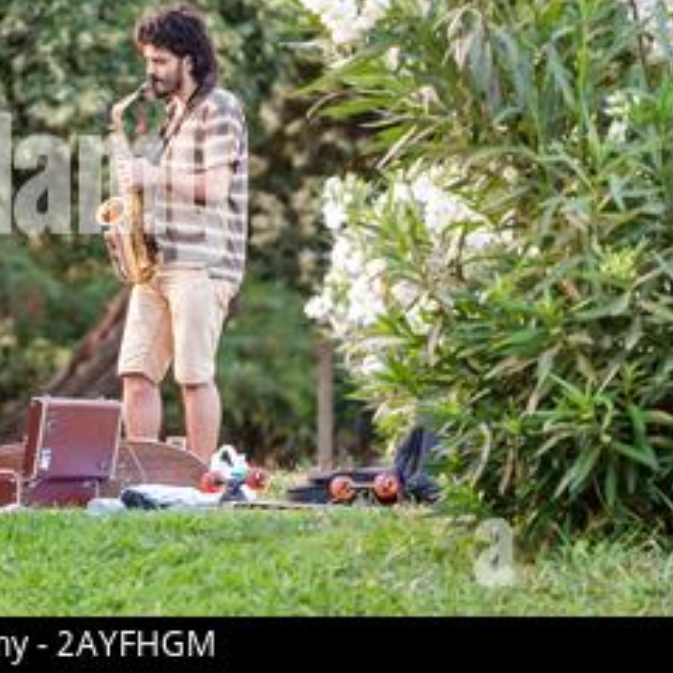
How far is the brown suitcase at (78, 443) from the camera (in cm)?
1693.7
